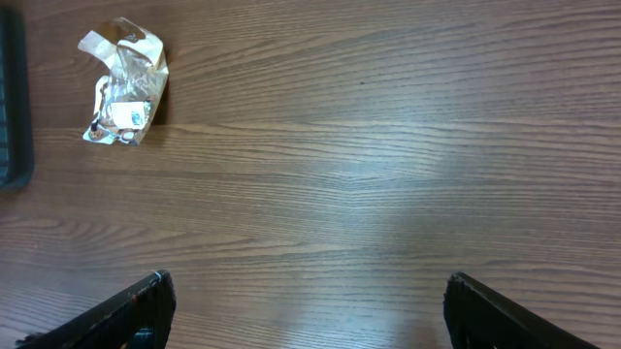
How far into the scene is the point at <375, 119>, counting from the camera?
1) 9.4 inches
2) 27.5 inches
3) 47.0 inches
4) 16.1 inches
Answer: 4
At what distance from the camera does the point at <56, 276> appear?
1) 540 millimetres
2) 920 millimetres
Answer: 1
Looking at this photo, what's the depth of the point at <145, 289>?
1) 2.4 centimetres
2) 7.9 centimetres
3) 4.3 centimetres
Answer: 2
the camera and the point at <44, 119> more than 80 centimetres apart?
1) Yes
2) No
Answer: 2
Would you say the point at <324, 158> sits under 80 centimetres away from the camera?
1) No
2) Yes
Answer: 2
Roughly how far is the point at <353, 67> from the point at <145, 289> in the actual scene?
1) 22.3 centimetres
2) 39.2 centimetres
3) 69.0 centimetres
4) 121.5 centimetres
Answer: 2
